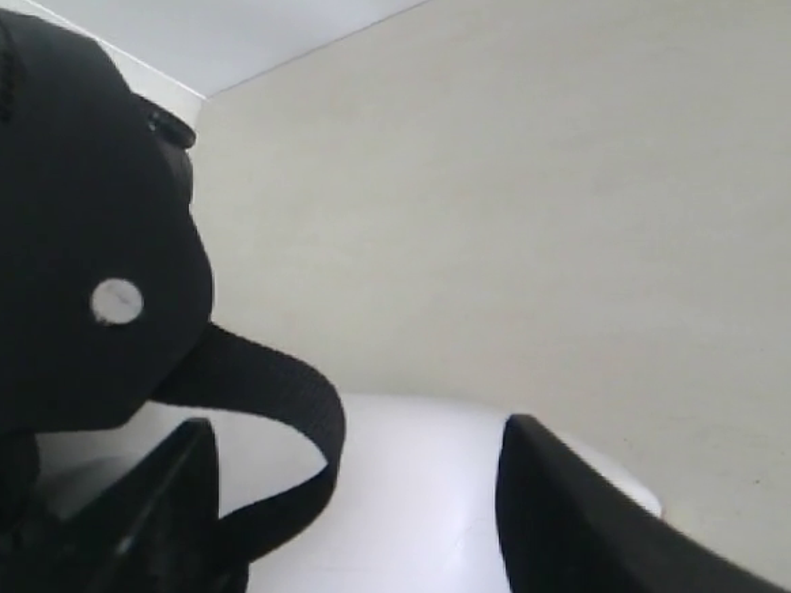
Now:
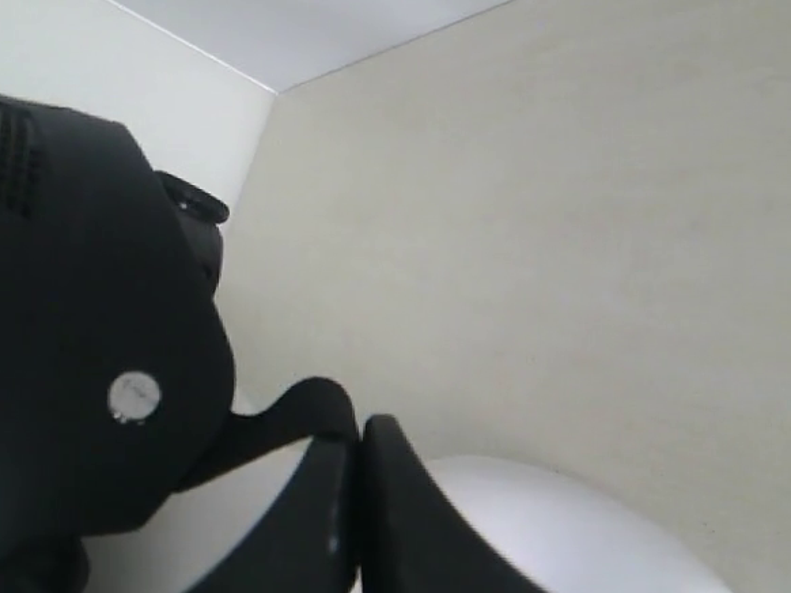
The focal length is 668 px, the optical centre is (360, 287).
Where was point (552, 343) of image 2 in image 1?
[483, 299]
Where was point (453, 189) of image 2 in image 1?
[384, 172]
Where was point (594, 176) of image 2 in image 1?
[514, 146]
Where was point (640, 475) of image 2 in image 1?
[567, 404]
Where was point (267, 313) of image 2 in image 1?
hidden
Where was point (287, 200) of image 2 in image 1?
[220, 200]
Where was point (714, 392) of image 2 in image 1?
[627, 322]
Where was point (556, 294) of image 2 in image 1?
[485, 255]
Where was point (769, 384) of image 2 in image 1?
[674, 308]
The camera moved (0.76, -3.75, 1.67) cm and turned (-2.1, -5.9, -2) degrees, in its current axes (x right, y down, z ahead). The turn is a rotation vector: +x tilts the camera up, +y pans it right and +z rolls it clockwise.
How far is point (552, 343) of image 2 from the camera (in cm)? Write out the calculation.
In image 1: (483, 299)
Lens distortion: small
Corrected for the turn = (483, 299) rotated by (2.1, 5.9, 2) degrees = (556, 280)
Parallax in y = 280 - 343 = -63 px
Pixels from centre = 280 - 287 = -7 px
Depth = (focal length × move down - pixels from centre × move ahead) / parallax = (668 × (-3.75) - (-7) × 1.67) / (-63) = (-2505 - (-11.69)) / (-63) = -2493.31 / (-63) = 39.6 cm
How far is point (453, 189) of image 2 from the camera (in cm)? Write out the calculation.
In image 1: (384, 172)
Lens distortion: small
Corrected for the turn = (384, 172) rotated by (2.1, 5.9, 2) degrees = (458, 148)
Parallax in y = 148 - 189 = -41 px
Pixels from centre = 148 - 287 = -139 px
Depth = (focal length × move down - pixels from centre × move ahead) / parallax = (668 × (-3.75) - (-139) × 1.67) / (-41) = (-2505 - (-232.13)) / (-41) = -2272.87 / (-41) = 55.4 cm
